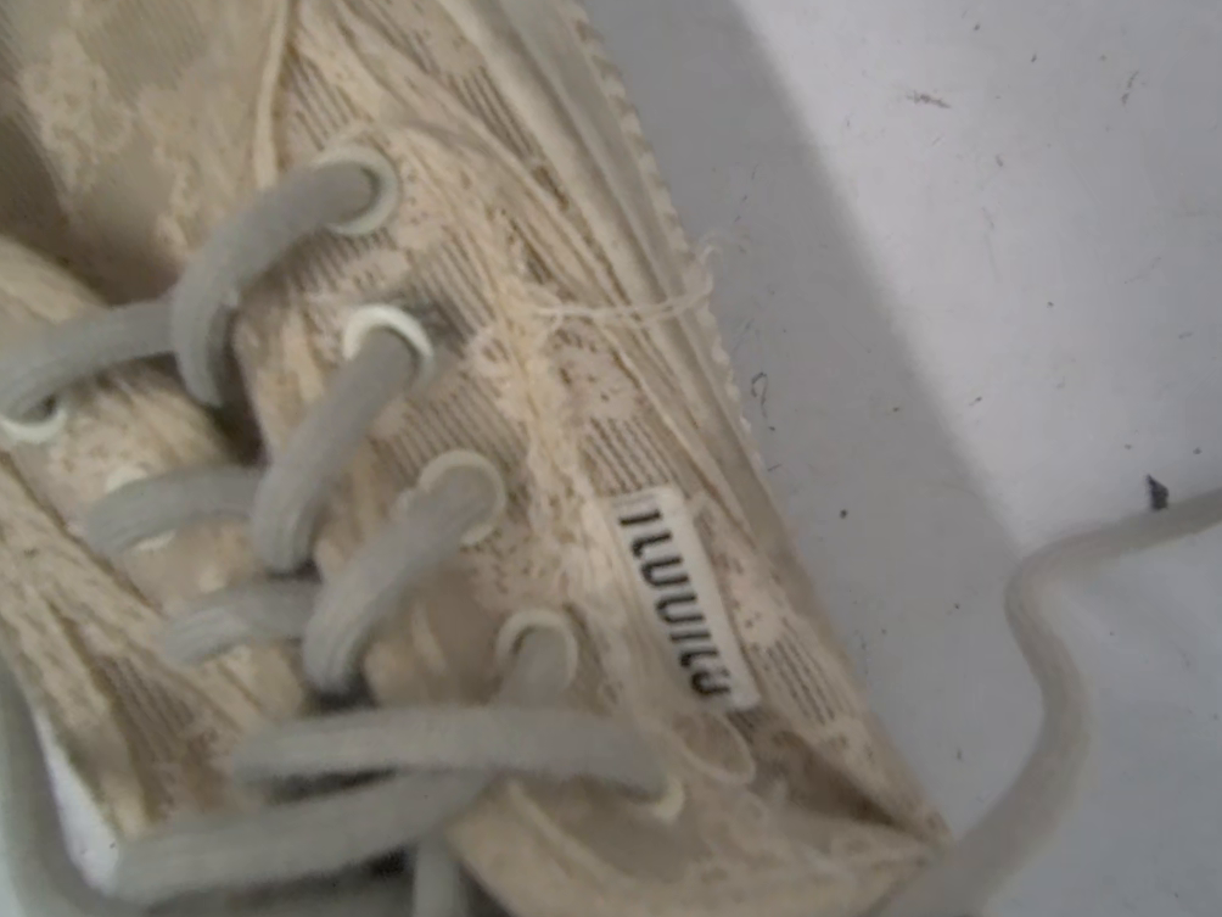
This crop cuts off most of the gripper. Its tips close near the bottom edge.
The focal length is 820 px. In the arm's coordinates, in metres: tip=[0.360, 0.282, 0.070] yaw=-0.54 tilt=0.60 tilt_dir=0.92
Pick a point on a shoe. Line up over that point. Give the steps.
Shoe: at (173, 117)
Where the gripper would land: (624, 775)
Gap right in the image ~ -0.059 m
Gap up in the image ~ 0.085 m
Image right, in the arm's axes = (cos(yaw), sin(yaw)) = (cos(-0.54), sin(-0.54)) = (0.858, -0.514)
Image up, in the arm's axes = (-sin(yaw), cos(yaw)) = (0.514, 0.858)
Move = gap right * image right + gap up * image up = -0.059 * (0.858, -0.514) + 0.085 * (0.514, 0.858) = (-0.007, 0.103) m
Target = tip + move = (0.360, 0.282) + (-0.007, 0.103) = (0.353, 0.385) m
Length of the move = sqrt((-0.007)**2 + 0.103**2) = 0.103 m
Lined up before moving (within 0.02 m)? 0.103 >= 0.02, so no
